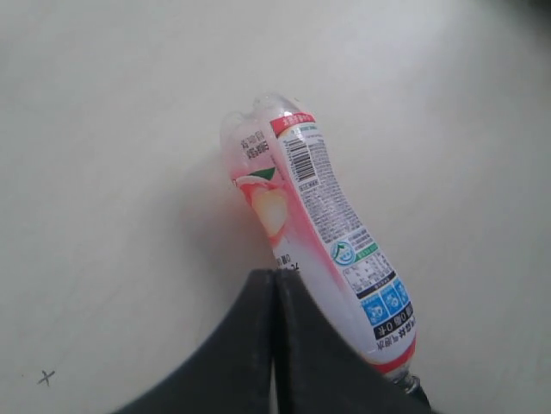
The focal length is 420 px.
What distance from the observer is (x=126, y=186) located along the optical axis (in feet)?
0.93

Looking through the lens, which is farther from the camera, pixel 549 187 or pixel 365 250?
pixel 549 187

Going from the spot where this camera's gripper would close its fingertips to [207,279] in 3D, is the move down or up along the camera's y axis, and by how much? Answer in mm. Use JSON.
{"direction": "down", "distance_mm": 28}

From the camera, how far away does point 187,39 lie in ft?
1.06

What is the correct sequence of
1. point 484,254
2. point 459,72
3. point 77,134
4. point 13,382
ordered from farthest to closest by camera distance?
point 459,72, point 484,254, point 77,134, point 13,382

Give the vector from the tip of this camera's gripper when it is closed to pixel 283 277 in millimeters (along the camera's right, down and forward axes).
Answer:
(1, -9, -10)

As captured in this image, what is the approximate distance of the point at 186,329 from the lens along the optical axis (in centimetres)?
26.5

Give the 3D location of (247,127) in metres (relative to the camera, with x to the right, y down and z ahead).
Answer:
(-0.016, -0.036, 0.249)

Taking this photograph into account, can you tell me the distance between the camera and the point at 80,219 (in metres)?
0.27

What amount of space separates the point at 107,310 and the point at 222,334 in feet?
0.67

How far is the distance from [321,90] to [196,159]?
0.379 ft

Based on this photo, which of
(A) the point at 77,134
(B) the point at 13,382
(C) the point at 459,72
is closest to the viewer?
(B) the point at 13,382

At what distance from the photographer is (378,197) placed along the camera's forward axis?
32.1cm

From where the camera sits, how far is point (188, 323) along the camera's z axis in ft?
0.87

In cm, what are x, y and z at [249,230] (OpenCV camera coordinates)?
(-1.7, 3.0, 29.2)

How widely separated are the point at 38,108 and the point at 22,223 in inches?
3.09

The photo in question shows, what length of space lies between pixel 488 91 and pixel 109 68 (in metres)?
0.31

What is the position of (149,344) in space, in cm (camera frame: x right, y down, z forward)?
(-7.5, 9.5, 25.8)

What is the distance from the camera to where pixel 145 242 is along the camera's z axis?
27.5 centimetres

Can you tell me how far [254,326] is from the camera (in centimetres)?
8.5

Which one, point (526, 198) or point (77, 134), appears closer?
point (77, 134)

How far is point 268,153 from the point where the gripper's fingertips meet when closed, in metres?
0.13

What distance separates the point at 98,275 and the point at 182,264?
50 mm

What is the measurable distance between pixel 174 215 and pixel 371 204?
144 millimetres

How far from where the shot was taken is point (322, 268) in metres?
0.23

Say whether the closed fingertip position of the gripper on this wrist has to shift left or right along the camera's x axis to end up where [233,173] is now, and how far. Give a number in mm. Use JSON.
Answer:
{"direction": "left", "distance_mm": 26}

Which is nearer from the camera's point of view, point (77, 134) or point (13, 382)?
point (13, 382)
